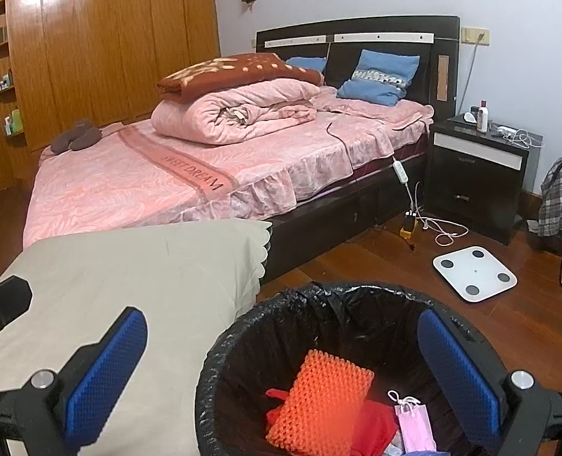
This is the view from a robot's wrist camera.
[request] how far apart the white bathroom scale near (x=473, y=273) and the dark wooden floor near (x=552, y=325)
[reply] about 402 mm
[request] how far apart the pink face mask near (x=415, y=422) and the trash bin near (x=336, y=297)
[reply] about 201 mm
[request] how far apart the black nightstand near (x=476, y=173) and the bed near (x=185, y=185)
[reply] about 1222 mm
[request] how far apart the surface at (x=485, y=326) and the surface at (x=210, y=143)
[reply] about 1254 mm
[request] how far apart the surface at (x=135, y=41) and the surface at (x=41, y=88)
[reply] about 1089 mm
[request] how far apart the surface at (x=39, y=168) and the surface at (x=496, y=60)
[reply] about 2621 mm
